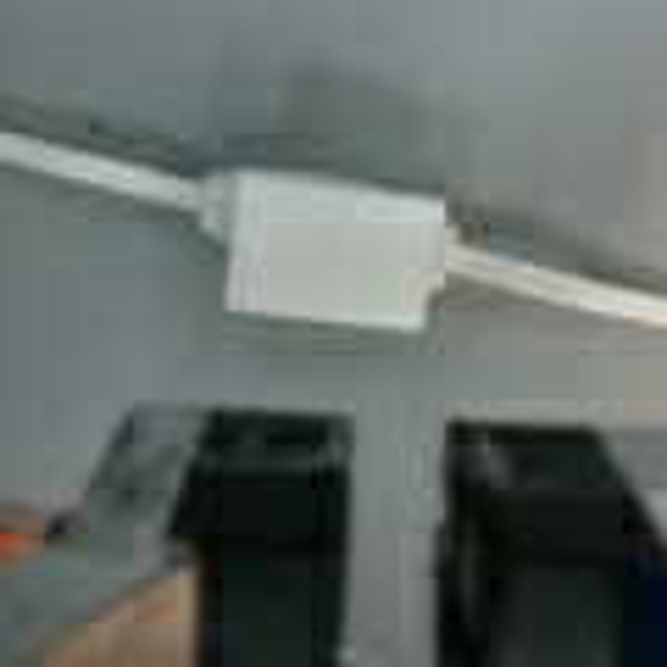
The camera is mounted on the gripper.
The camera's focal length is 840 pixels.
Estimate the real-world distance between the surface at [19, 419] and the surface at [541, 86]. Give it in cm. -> 16.1cm
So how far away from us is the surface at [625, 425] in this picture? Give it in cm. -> 22.0cm
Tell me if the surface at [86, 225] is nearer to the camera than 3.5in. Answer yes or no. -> No
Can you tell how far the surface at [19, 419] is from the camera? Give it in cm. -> 23.4cm
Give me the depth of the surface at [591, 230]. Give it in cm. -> 19.6cm
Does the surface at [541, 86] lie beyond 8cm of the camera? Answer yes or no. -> Yes
